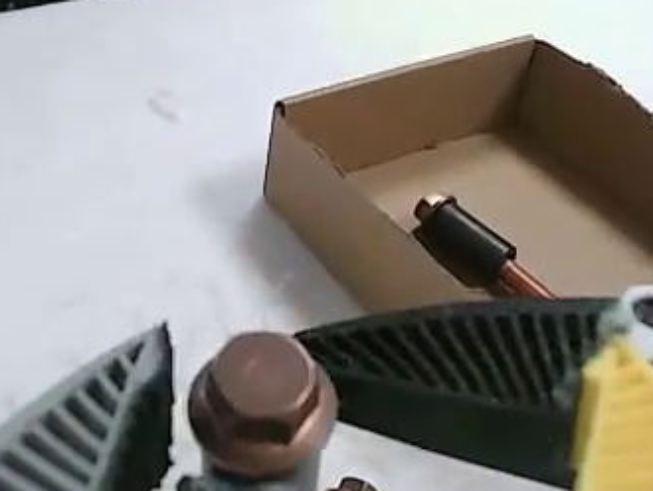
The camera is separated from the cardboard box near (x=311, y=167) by 35.0 centimetres.
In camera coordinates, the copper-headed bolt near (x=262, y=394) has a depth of 12.5 centimetres.
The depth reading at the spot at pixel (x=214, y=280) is 34.9 centimetres.
